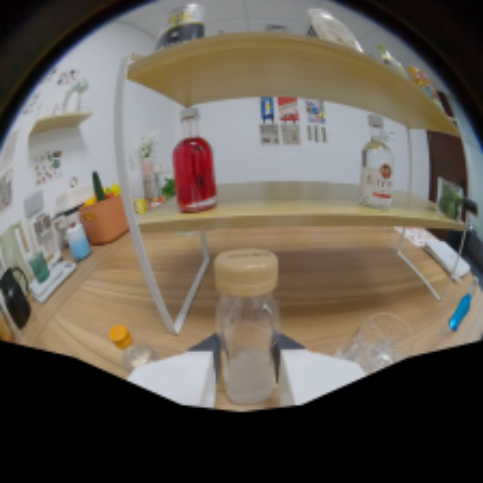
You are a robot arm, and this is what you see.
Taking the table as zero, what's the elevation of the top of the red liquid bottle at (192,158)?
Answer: approx. 25.1 cm
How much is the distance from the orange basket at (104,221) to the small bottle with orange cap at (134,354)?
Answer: approx. 56.0 cm
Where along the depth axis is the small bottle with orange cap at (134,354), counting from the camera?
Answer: approx. 11.3 cm
